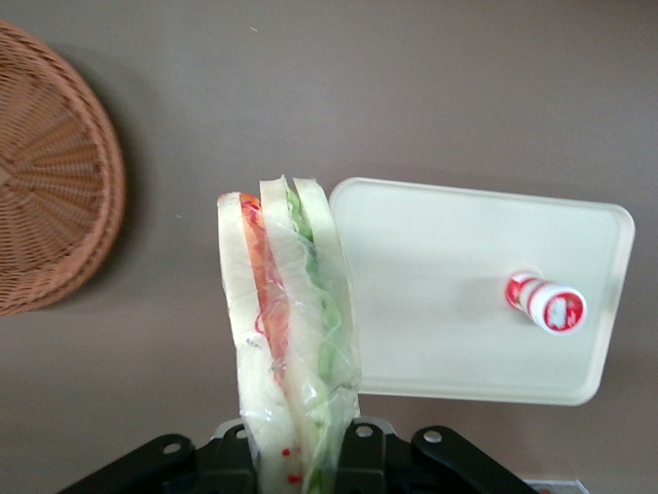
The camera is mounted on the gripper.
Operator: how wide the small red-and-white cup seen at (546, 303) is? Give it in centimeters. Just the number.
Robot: 4.8
